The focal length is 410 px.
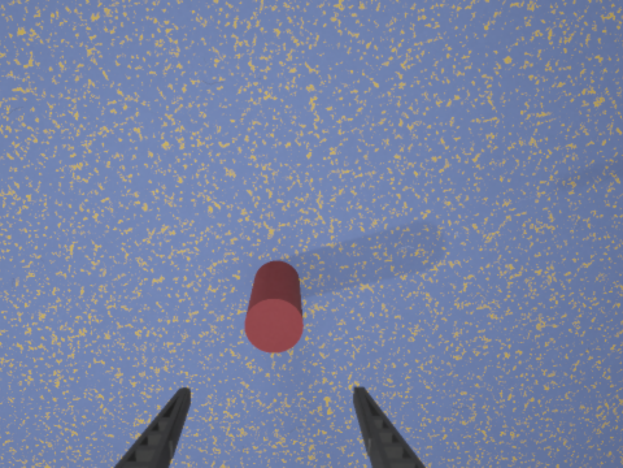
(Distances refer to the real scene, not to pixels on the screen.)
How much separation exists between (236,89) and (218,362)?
0.216 m

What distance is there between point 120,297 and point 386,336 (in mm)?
218

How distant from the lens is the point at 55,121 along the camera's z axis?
287 mm

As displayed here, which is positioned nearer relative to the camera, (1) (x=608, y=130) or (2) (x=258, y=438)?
(1) (x=608, y=130)

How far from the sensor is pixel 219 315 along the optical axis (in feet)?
1.079

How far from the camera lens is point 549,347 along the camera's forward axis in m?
0.353

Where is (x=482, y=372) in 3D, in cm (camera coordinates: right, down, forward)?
(14.4, 11.7, 35.5)

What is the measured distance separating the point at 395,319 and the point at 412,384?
0.205ft

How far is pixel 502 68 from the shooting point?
0.298 m

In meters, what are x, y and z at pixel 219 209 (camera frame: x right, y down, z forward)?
(-0.070, -0.018, 0.309)

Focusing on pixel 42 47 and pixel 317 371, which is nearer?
pixel 42 47

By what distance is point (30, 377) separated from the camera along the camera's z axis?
0.332 m

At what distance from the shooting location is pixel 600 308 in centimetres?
34.7

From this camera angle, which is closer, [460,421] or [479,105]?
[479,105]

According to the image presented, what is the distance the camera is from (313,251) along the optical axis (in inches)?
12.64

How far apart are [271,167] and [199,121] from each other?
0.202ft

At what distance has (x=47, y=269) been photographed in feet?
1.023
